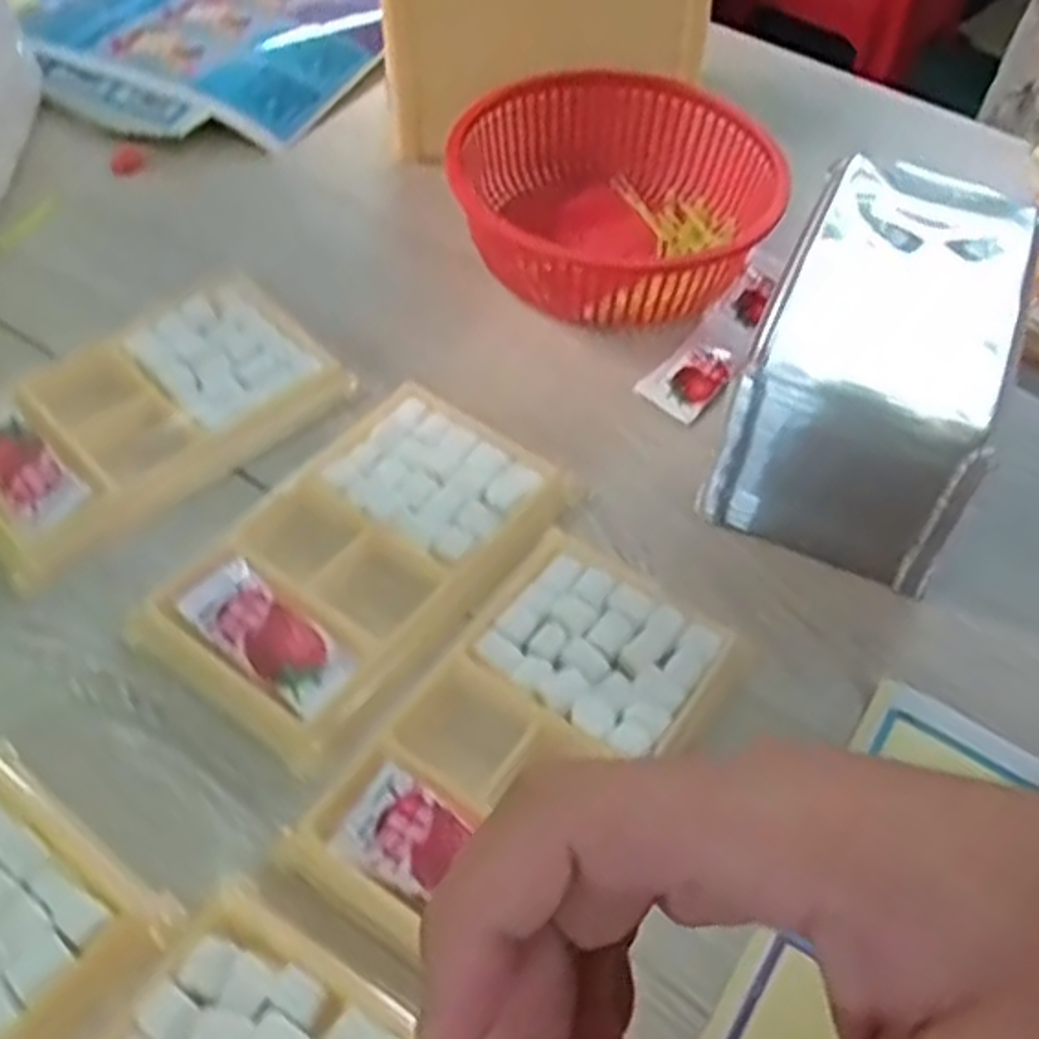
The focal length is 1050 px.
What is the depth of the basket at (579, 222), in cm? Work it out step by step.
Opposite edges: (450, 188), (791, 188)
True span ≈ 14.4 cm
Span in the image = 791 - 450 = 341 px
Distance from the camera = focal length × true span / span in the image = 1050 × 14.4 / 341 = 44.3 cm
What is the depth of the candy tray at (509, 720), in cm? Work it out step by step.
Opposite edges: (657, 587), (364, 928)
True span ≈ 13.0 cm
Span in the image = √((657 - 364)² + (928 - 587)²) = 450 px
Distance from the camera = focal length × true span / span in the image = 1050 × 13.0 / 450 = 30.3 cm
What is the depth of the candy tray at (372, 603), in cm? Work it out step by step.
Opposite edges: (486, 425), (212, 702)
True span ≈ 12.7 cm
Span in the image = √((486 - 212)² + (702 - 425)²) = 390 px
Distance from the camera = focal length × true span / span in the image = 1050 × 12.7 / 390 = 34.2 cm
